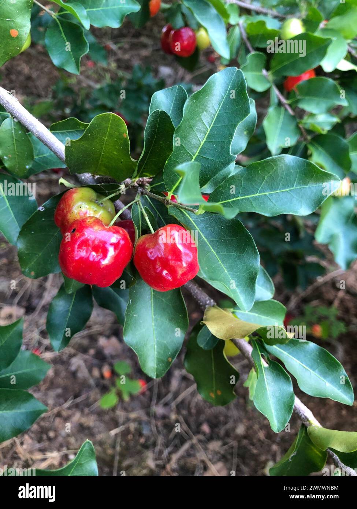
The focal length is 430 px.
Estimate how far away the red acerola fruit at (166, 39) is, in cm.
29.6
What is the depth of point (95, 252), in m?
0.126
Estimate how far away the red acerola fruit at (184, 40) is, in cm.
28.1
